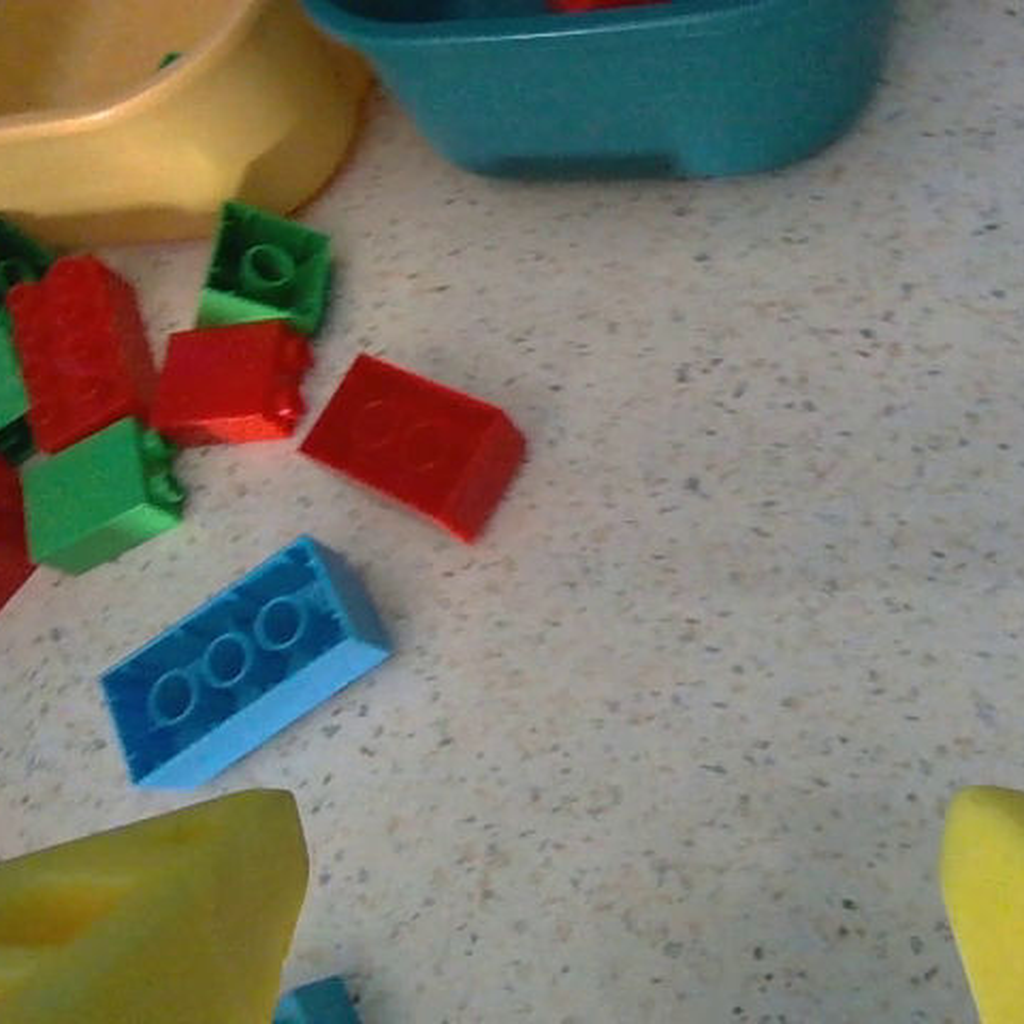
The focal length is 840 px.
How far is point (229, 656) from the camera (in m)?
0.203
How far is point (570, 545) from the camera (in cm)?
21.2
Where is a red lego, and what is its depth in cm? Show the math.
Pixel: (414, 442)
Edge pixels: (334, 395), (509, 489)
Span in pixels = √((509 - 334)² + (489 - 395)²) = 199 px
Actual span ≈ 5.2 cm
Depth = focal length · actual span / span in pixels = 840 · 5.2 / 199 = 21.9 cm
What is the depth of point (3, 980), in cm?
5.7
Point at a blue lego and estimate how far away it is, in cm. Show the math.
Pixel: (242, 658)
Edge pixels: (122, 749), (361, 585)
Span in pixels = √((361 - 122)² + (749 - 585)²) = 290 px
Actual span ≈ 6.7 cm
Depth = focal length · actual span / span in pixels = 840 · 6.7 / 290 = 19.4 cm
